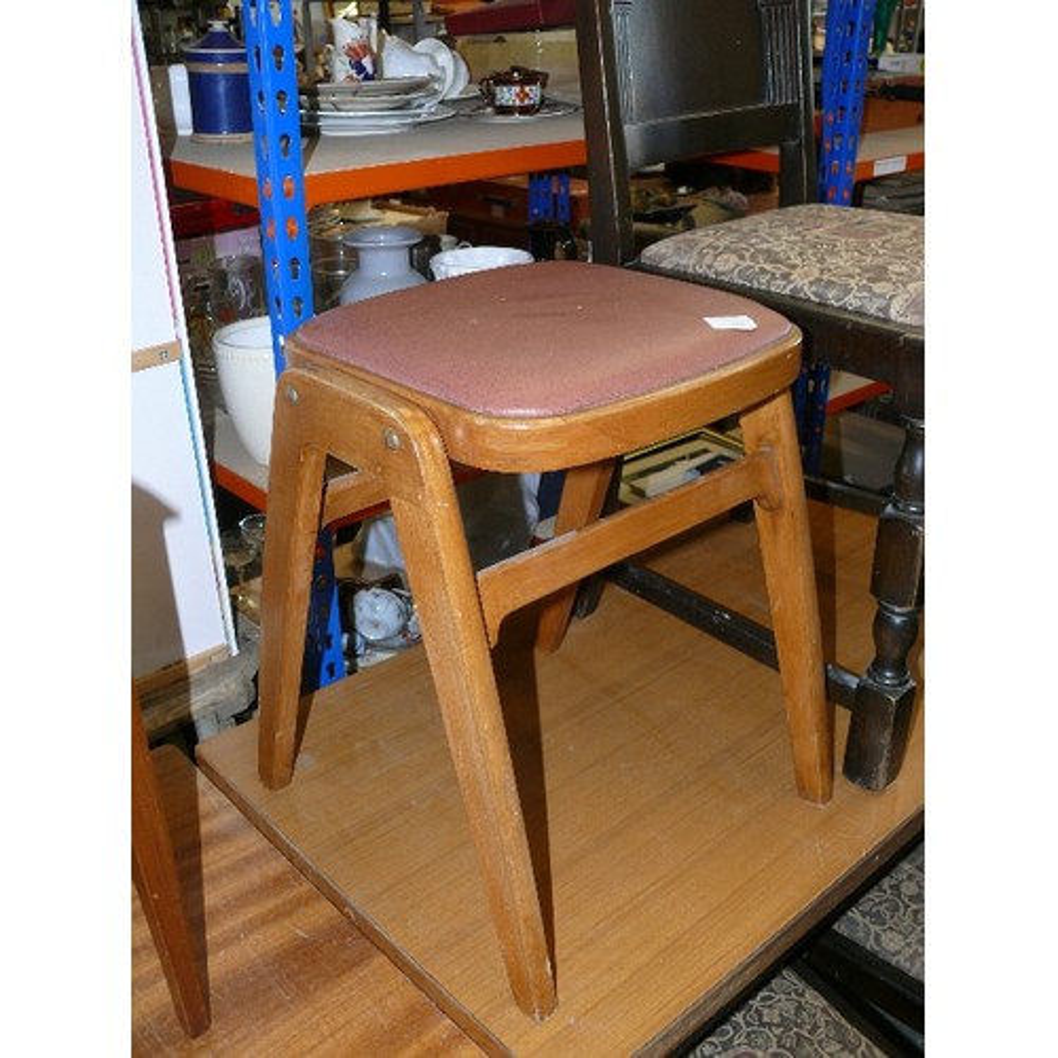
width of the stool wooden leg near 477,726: 4.0 centimeters
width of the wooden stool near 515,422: 41.0 centimeters
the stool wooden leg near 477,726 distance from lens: 117.3 centimeters
